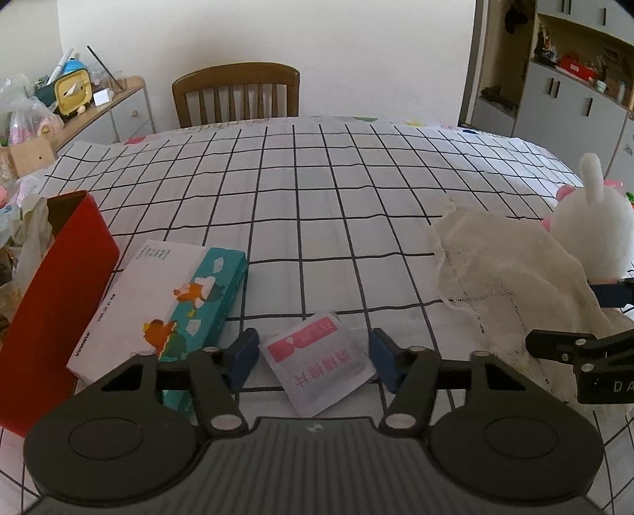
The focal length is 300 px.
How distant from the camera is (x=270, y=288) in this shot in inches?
7.63

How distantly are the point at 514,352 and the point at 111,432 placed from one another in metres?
0.204

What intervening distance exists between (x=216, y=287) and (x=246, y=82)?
903mm

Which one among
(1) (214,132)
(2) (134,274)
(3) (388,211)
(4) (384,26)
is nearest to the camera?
(2) (134,274)

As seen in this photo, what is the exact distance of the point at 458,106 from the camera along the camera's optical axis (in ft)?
3.447

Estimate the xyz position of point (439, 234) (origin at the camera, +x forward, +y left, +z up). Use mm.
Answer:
(215, -97, 22)

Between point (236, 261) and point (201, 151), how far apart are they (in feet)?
0.776

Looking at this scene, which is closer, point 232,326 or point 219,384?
point 219,384

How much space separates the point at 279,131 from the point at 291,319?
299 millimetres

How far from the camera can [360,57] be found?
88.5cm

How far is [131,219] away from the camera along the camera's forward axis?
0.250 meters

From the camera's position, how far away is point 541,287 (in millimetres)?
161

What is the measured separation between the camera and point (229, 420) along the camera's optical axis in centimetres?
6.0

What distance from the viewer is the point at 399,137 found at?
0.376 metres

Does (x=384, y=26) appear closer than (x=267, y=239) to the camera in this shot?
No

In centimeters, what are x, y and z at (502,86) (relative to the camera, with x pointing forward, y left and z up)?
(207.6, -184.4, 173.8)

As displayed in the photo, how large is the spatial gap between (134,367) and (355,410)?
105mm

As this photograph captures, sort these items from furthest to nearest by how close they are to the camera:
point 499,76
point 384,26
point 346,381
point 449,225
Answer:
1. point 499,76
2. point 384,26
3. point 449,225
4. point 346,381

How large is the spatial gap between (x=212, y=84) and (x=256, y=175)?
2.570 ft

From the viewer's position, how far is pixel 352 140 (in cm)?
36.4

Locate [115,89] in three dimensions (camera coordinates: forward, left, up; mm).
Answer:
(715, 680, 598)

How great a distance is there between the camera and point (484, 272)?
0.184 m

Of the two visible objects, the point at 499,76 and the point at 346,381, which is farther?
the point at 499,76
